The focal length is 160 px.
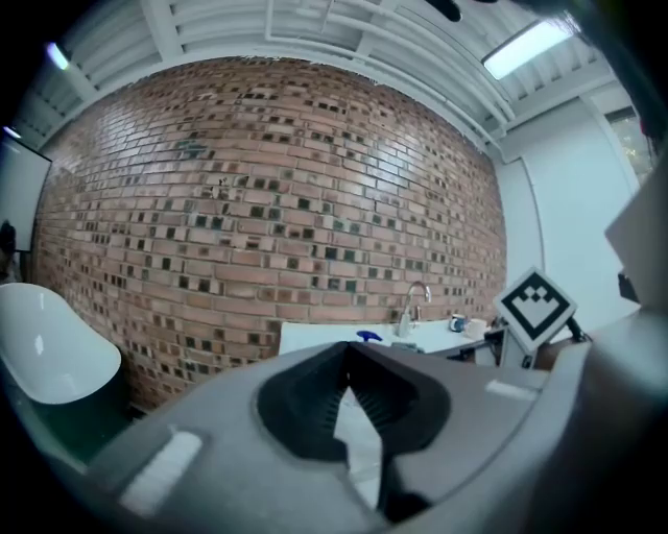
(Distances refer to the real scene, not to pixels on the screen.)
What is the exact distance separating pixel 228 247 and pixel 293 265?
0.838ft

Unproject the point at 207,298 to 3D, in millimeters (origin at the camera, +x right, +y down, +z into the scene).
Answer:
(-495, 125, 473)

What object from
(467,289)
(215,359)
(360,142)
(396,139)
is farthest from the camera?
(467,289)

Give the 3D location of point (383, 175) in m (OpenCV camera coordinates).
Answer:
(0.209, -0.437, 0.690)

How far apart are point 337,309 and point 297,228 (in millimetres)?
352

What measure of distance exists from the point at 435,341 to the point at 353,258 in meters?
0.542

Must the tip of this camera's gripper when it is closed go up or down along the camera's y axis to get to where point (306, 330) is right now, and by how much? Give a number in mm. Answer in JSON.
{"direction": "down", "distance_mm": 190}

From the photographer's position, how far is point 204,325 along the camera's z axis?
464mm

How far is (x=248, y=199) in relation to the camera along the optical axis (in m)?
0.522

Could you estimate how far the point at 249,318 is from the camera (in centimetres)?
51.9

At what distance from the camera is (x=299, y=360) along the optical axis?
3.00 inches

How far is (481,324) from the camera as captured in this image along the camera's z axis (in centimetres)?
57.3

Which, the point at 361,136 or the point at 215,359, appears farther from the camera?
the point at 361,136

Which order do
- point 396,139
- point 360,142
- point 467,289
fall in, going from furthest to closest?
point 467,289 → point 396,139 → point 360,142

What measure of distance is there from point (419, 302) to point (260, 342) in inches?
29.17

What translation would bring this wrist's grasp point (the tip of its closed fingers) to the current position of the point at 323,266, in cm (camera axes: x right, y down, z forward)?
(-7.6, -4.8, 49.2)

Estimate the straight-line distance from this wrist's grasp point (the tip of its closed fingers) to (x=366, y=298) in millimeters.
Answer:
560

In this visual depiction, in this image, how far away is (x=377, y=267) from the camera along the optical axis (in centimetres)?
66.8

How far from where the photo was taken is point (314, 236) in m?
0.594

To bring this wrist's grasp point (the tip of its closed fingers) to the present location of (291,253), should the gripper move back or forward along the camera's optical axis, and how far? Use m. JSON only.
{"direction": "forward", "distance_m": 0.459}

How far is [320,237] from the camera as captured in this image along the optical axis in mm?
601

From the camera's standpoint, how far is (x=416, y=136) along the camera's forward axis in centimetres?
77.8

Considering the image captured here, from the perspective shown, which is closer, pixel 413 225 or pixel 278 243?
pixel 278 243

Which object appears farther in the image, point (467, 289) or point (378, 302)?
point (467, 289)

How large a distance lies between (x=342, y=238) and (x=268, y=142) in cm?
53.5

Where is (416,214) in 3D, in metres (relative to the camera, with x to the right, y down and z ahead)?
(0.393, -0.263, 0.742)

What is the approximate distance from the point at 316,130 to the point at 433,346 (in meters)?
1.115
